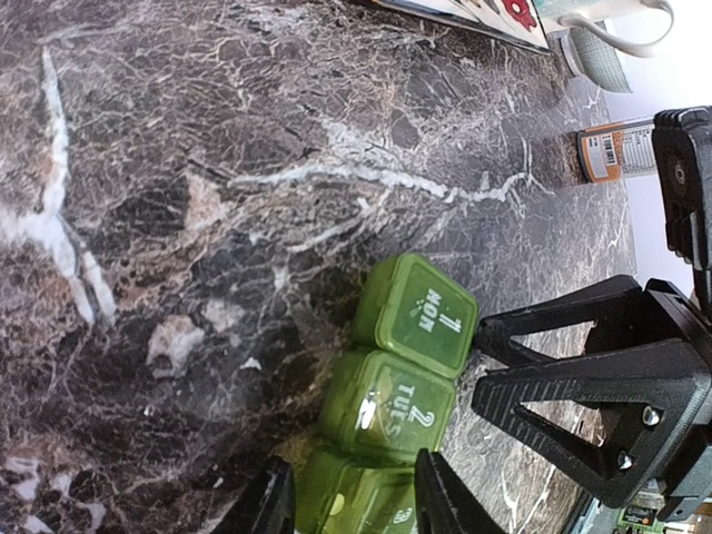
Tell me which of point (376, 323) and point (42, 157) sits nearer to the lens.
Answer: Point (42, 157).
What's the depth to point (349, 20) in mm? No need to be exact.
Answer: About 127 mm.
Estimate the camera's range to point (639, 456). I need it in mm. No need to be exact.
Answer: About 94 mm.
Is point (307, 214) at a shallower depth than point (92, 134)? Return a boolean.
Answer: False
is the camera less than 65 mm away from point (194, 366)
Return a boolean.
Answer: False
